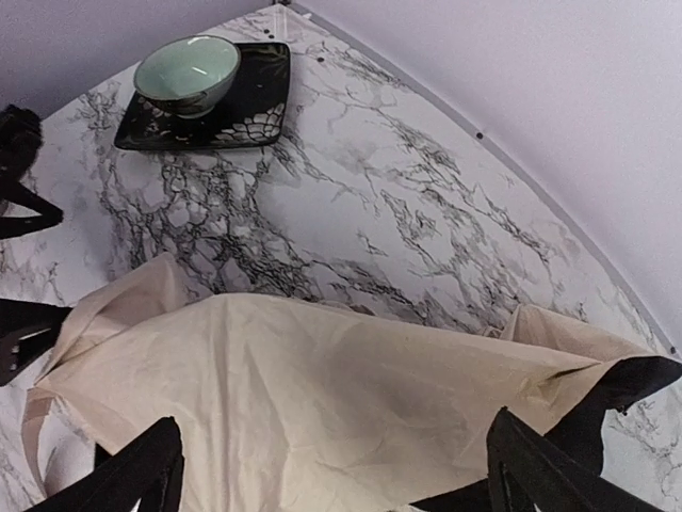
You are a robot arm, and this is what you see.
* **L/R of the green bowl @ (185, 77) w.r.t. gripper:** Left.
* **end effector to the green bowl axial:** 15 in.
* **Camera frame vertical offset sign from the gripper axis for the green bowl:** Up.
